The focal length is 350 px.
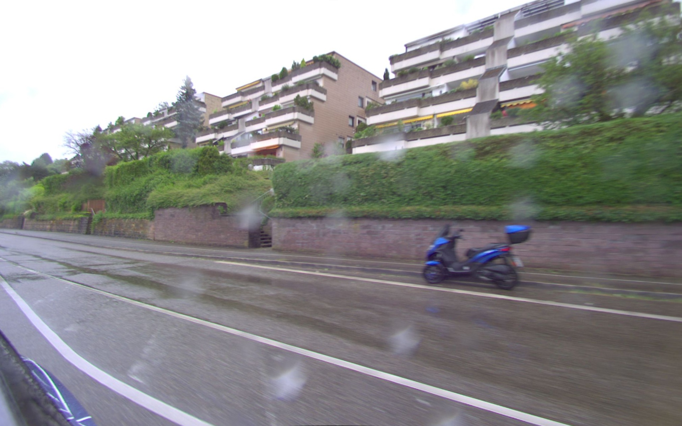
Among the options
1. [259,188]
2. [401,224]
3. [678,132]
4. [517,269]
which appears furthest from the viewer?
[259,188]

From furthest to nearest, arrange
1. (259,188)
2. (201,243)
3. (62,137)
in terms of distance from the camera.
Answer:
(62,137), (259,188), (201,243)

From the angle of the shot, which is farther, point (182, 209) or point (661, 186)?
point (182, 209)

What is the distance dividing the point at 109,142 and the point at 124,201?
15.5 m

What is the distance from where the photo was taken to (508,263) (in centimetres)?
694

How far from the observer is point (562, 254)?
932 centimetres

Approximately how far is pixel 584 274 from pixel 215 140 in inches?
1668

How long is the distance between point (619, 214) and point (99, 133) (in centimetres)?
4423

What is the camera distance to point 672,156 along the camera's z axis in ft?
26.2

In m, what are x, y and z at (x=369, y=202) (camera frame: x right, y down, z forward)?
(1.20, -0.32, 12.48)

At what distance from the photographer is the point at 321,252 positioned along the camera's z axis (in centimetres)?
1346

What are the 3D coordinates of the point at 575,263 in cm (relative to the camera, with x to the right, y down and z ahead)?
(621, 130, 919)

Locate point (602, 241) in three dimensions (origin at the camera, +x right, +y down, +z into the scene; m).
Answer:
(6.67, 0.73, 8.87)

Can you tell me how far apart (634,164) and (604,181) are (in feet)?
2.24

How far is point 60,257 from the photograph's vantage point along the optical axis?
569 inches

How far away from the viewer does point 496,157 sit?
392 inches

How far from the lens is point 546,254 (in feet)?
31.3

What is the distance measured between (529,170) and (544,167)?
0.34m

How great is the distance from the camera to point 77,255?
1512 centimetres

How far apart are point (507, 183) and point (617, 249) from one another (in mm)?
2953

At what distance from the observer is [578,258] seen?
361 inches

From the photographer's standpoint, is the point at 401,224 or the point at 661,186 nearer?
the point at 661,186

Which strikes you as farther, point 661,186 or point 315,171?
point 315,171
